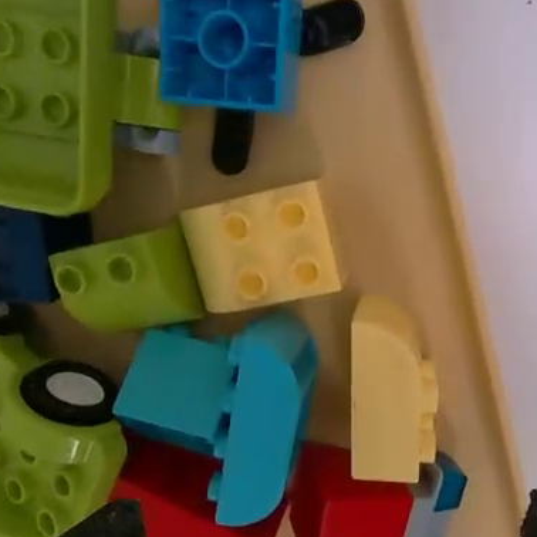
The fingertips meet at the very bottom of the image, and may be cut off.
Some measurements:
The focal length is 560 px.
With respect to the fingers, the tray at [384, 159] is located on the right.
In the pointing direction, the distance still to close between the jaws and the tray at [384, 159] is 9.9 cm.
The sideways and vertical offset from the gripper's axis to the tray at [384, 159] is 1.5 cm right and 4.4 cm up.
